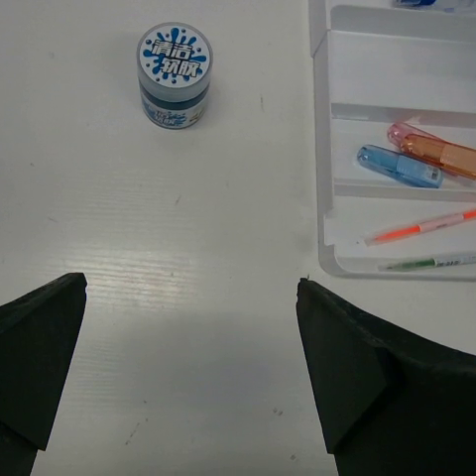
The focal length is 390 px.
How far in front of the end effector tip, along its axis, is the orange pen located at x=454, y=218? 179 mm
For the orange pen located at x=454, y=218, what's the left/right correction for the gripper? Right 252 mm
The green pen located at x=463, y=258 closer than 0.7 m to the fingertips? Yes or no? Yes
